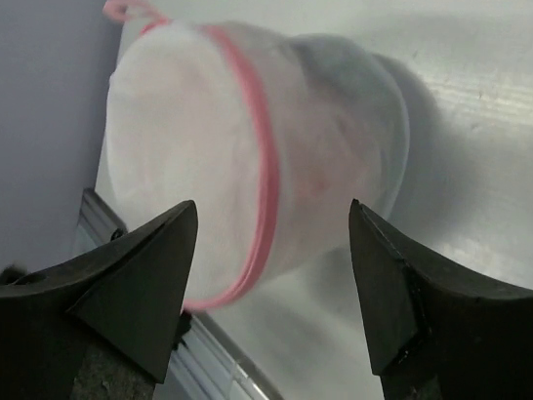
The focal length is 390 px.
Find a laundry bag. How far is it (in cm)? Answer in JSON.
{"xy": [224, 129], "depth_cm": 19.8}
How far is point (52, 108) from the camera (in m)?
0.656
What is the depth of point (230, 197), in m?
0.198
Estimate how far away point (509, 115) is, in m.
0.234
